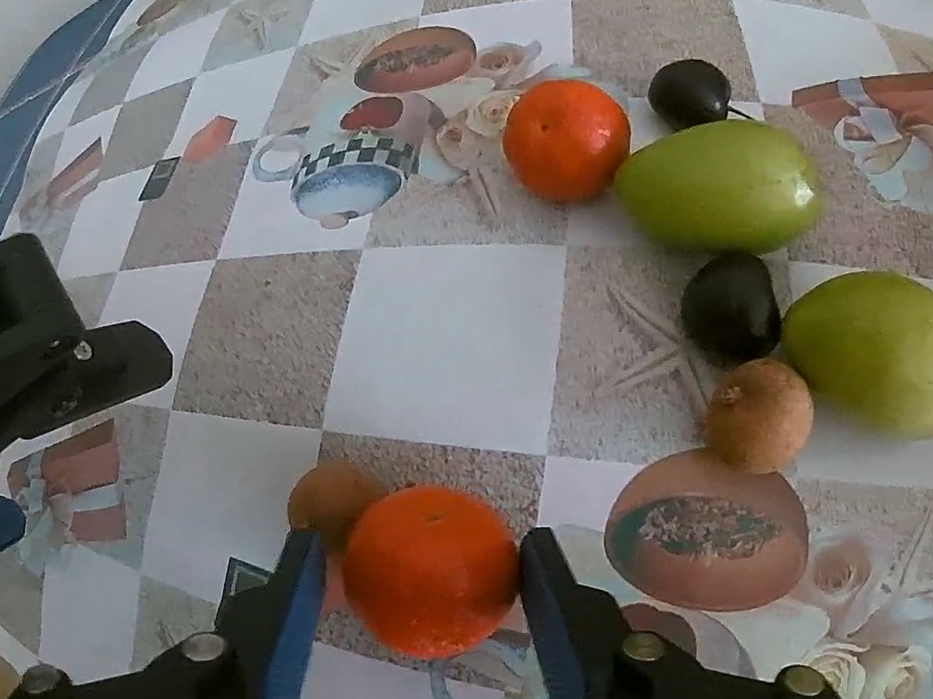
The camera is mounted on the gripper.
Prompt: Which way, right or left, would the tangerine located at (431,560) travel in the picture if someone kicked it straight away from the green fruit located at (724,184)?
Response: Left.

Prompt: If someone behind the camera can't find the tangerine located at (431,560), should I say check to the left or right of the green fruit located at (724,184)?
Response: Left.

